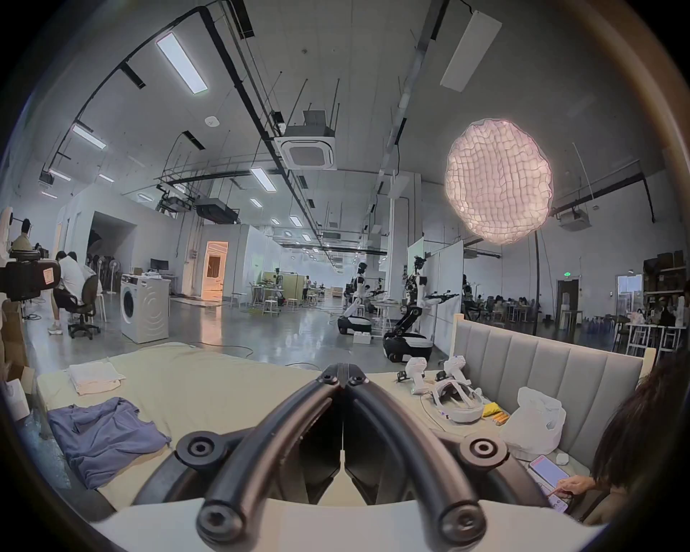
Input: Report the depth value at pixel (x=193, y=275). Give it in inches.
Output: 252.4 inches.
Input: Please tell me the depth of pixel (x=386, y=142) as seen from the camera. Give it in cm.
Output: 491.6 centimetres.
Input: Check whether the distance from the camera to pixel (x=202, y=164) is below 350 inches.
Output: Yes.
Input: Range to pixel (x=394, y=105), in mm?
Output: 3565 millimetres.
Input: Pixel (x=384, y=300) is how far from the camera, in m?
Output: 4.723 metres.
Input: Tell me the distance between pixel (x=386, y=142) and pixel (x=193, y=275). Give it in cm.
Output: 804.9 centimetres.
